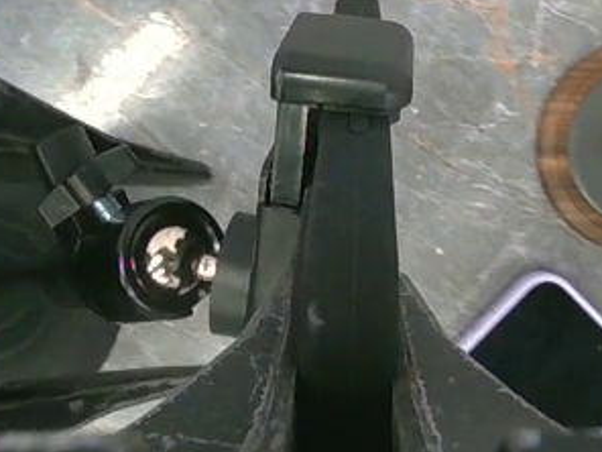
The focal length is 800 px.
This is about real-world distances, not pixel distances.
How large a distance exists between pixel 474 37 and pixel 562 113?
0.050m

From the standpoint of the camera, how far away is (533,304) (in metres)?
0.341

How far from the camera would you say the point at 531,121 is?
344 millimetres

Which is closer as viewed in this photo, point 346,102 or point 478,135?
point 346,102

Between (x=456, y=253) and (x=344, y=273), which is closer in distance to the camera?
(x=344, y=273)

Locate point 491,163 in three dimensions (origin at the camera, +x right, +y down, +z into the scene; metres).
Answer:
(0.084, -0.028, 0.346)

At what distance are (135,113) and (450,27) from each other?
0.141m

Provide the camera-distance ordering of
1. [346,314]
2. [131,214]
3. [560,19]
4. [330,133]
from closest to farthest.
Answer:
[346,314]
[330,133]
[131,214]
[560,19]

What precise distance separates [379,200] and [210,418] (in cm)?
4.7

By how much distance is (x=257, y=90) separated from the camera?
342 mm

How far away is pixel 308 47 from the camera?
0.141 metres

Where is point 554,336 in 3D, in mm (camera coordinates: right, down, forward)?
(110, 48, 342)

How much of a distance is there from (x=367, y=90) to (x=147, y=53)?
0.737 feet

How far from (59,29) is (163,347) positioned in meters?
0.142

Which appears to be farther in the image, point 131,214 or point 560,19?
point 560,19

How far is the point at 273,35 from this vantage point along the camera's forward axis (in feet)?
1.114

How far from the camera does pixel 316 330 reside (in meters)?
0.101

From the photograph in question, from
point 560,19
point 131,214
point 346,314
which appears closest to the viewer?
point 346,314

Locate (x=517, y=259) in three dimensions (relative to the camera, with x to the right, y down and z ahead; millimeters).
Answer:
(97, 15, 350)

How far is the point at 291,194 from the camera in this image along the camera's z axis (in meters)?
0.147

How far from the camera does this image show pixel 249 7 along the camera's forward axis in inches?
13.32

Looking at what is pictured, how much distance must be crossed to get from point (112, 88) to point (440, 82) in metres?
0.141

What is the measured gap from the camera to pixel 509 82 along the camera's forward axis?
0.343m
